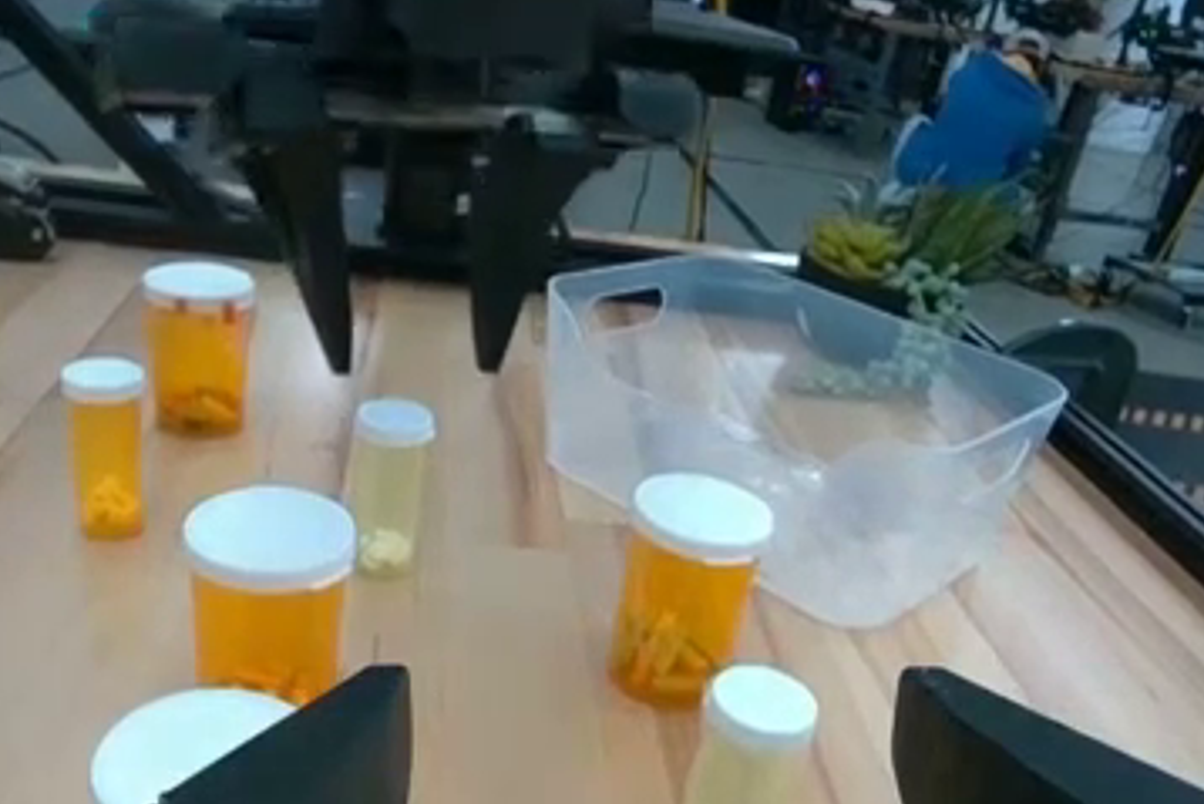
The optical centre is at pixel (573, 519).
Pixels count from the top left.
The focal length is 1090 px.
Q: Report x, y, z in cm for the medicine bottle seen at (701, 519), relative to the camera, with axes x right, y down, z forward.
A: [4.2, -0.1, 34.4]
